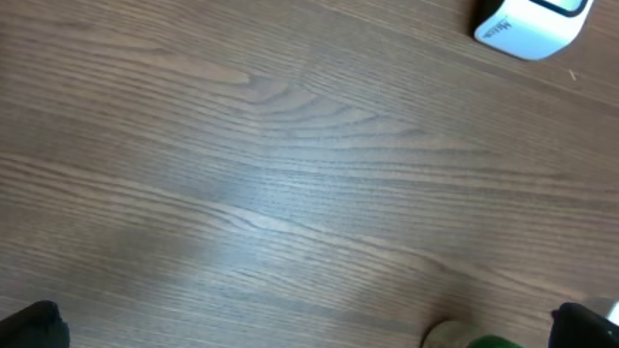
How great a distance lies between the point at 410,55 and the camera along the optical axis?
474 millimetres

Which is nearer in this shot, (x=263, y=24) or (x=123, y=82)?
(x=123, y=82)

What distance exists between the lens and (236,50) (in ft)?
1.390

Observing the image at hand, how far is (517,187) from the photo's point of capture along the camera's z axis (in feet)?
1.640

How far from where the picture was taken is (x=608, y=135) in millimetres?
540

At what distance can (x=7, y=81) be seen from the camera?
0.368 metres

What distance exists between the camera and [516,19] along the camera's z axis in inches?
17.63

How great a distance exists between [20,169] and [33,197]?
0.025m

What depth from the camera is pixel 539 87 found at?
51.7cm

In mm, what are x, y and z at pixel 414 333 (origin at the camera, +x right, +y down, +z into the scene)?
(102, 155, 455)

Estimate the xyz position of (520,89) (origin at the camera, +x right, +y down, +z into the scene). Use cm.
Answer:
(23.1, -9.2, 50.9)

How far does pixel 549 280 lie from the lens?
50.3 cm

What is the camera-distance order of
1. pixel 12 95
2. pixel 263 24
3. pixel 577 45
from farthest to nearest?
1. pixel 577 45
2. pixel 263 24
3. pixel 12 95

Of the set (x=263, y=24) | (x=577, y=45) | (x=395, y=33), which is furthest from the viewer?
(x=577, y=45)

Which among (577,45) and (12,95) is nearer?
(12,95)

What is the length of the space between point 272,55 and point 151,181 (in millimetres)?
161

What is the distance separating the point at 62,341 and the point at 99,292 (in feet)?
1.036

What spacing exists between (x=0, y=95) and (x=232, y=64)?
0.642ft

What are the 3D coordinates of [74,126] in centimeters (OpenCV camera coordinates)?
(-20.0, -4.0, 38.0)

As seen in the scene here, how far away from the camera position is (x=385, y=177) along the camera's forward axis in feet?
1.500

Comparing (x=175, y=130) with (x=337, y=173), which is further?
(x=337, y=173)

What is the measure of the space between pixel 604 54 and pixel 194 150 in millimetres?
484

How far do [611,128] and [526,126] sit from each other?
0.118 meters
